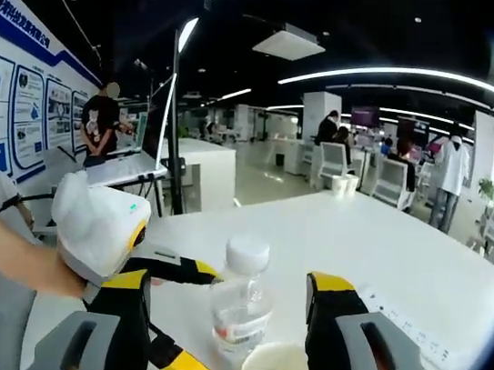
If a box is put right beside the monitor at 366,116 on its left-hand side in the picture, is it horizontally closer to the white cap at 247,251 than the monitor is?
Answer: yes
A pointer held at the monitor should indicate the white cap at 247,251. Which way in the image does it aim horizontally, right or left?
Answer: left
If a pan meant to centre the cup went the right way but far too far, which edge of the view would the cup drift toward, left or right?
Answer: left
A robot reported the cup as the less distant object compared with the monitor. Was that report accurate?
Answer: yes
